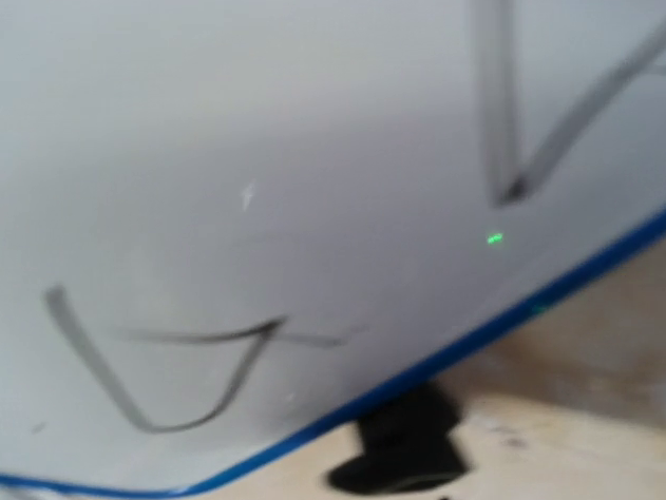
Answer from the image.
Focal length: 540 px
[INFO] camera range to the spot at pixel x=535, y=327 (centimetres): 11.0
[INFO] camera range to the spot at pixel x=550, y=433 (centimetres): 11.9
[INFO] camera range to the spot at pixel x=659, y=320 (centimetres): 10.1
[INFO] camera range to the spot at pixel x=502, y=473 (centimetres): 12.7
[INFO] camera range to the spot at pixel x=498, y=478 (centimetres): 12.8
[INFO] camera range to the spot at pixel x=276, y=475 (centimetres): 15.1
